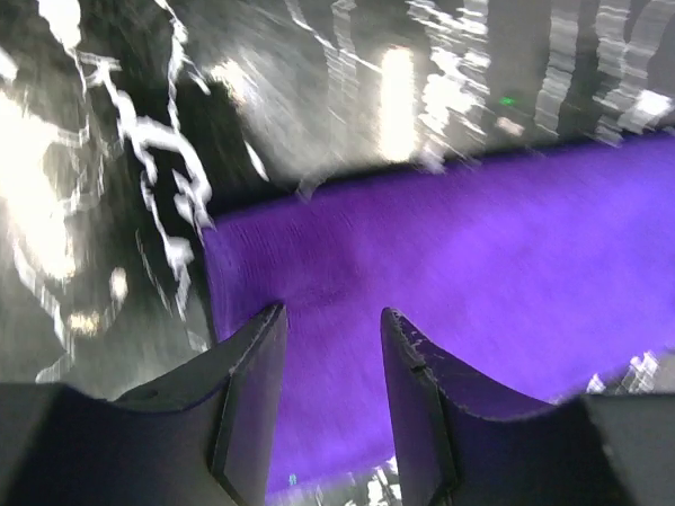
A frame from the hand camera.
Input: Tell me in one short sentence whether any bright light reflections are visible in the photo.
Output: Yes, bright light reflections are visible.
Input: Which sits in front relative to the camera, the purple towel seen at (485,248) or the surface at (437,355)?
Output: the surface at (437,355)
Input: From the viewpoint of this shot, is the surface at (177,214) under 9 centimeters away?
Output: no
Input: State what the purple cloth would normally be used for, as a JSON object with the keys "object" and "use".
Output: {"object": "purple cloth", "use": "wiping or drying things"}
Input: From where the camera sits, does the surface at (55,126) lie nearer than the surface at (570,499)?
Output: no
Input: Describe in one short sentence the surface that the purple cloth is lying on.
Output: It is lying on a glossy black surface with white marble-like veins.
